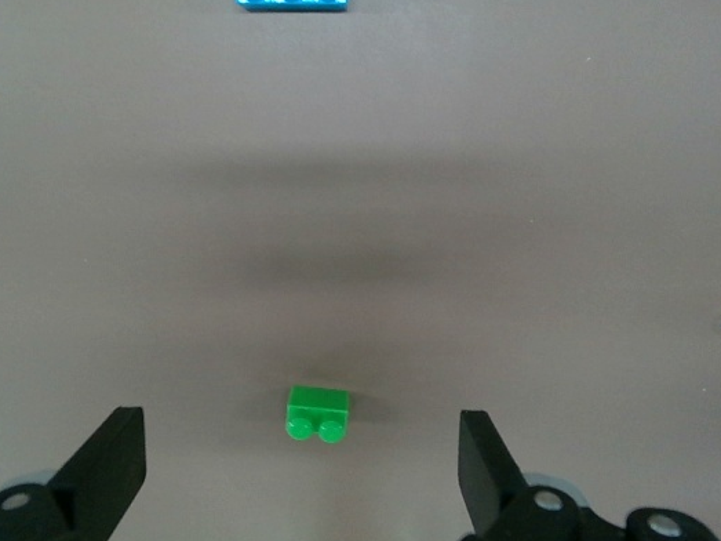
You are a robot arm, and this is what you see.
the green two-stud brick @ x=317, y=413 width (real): 2.5 inches
